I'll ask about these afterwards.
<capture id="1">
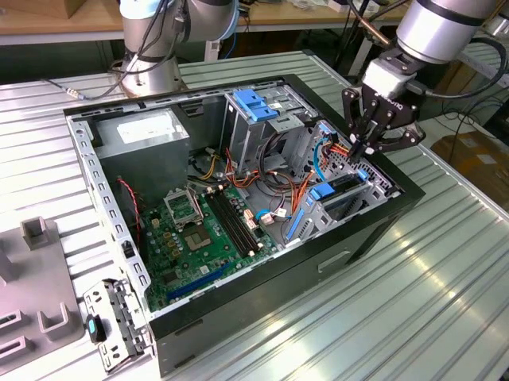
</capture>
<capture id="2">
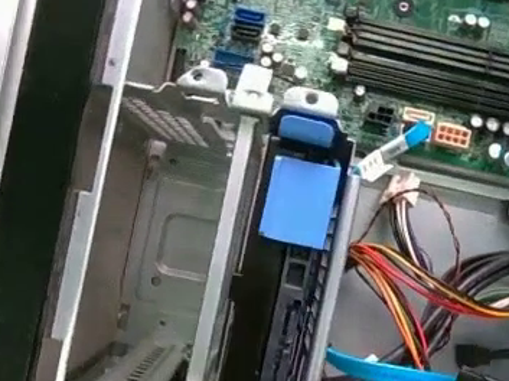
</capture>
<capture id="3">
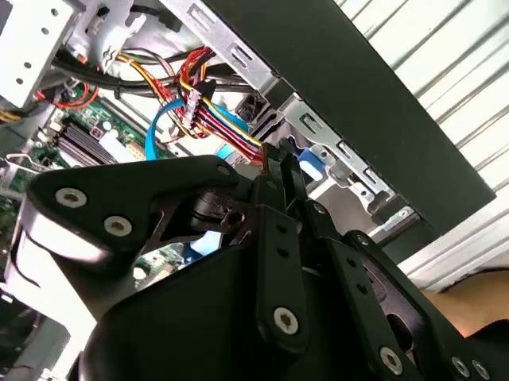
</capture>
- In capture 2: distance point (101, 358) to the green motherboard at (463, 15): 27.2 centimeters.
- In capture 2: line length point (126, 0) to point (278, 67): 15.8 centimeters.
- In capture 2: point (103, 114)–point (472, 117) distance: 21.6 centimeters.
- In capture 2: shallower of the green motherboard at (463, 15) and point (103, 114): Point (103, 114).
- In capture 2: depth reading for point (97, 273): 26.8 centimeters.
